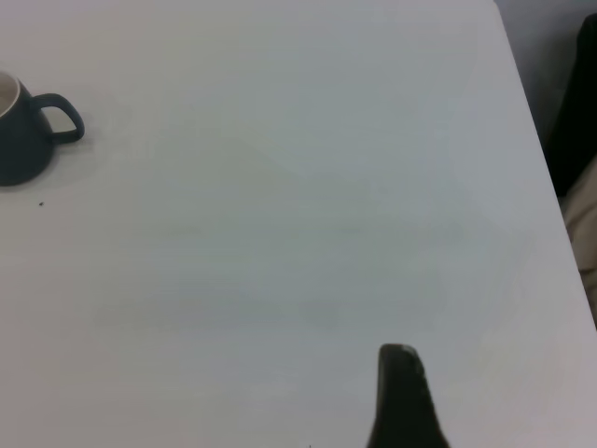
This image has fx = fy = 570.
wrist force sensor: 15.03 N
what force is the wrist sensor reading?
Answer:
15.03 N
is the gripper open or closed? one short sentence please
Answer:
i can't tell, since only one dark finger-like part is visible at the bottom edge.
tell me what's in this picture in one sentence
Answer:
a mostly empty pale tabletop with a dark mug partly in view at the left edge and a black finger-like part poking in from the bottom.
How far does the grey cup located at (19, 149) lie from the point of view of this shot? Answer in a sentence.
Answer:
From where the picture was taken, the grey cup located at (19, 149) is about 53.9 centimeters away.
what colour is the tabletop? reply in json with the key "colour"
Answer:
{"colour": "white"}
